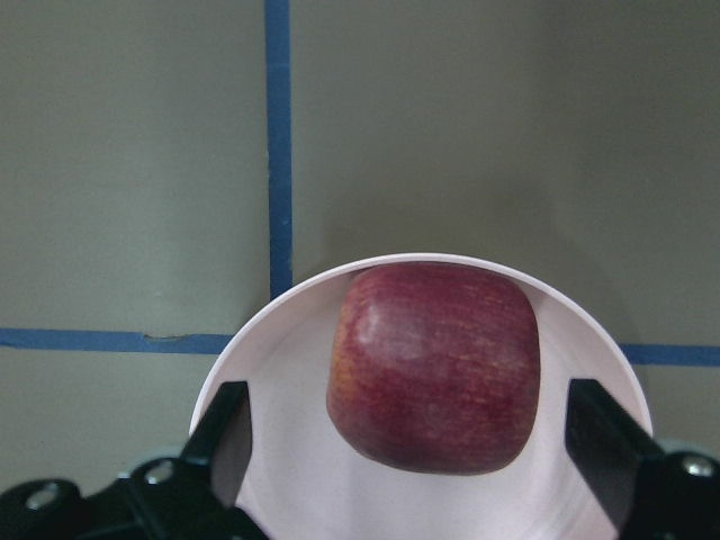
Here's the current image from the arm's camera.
I'd like to know which is nearer the camera: the surface at x=359, y=159 or the apple.
=> The apple.
What's the z-distance of the surface at x=377, y=61 from the camera (meters)?
=> 0.208 metres.
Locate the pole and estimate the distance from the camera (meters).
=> I don't see any pole in this image.
